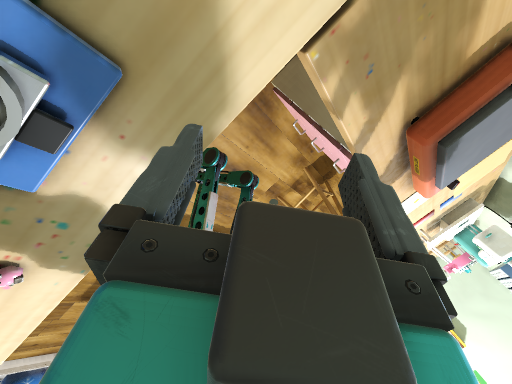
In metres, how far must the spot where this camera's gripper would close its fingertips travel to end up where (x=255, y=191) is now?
1.549

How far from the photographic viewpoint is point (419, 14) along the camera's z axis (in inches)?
11.68

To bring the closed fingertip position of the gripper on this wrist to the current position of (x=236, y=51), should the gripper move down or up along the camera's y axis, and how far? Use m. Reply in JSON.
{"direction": "up", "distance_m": 0.116}

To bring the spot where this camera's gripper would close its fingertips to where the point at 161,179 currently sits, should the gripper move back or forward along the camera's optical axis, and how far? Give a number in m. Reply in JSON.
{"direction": "back", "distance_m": 0.053}

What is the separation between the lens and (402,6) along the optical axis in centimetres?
27.8

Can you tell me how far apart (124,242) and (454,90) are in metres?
0.582

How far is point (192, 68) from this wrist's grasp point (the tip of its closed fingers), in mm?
140

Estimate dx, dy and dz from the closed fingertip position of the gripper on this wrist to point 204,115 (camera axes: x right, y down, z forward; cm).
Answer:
(-7.0, -6.3, 11.0)

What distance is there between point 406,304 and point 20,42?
253 mm

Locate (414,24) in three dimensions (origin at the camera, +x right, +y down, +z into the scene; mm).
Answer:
(203, -215, 304)

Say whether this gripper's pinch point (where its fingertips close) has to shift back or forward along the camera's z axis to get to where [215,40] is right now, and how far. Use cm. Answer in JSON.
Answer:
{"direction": "forward", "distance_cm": 6.3}

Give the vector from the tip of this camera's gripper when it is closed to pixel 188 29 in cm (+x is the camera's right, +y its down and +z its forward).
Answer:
(-7.1, -11.7, 4.8)

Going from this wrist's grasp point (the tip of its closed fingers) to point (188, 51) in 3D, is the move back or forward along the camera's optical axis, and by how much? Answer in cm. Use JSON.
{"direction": "forward", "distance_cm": 6.0}

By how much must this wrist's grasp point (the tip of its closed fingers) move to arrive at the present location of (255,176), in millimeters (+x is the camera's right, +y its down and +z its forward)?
(-15, -41, 826)

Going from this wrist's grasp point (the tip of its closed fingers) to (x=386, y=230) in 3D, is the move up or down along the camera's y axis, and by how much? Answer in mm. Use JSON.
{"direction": "down", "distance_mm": 39}

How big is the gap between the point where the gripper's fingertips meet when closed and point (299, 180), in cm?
172.6

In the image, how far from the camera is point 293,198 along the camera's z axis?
199.8 cm

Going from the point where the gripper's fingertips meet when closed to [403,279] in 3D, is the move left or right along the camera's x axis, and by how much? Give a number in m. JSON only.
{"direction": "right", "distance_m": 0.033}

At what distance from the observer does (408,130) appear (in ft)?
1.504

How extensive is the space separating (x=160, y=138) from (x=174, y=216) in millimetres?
174
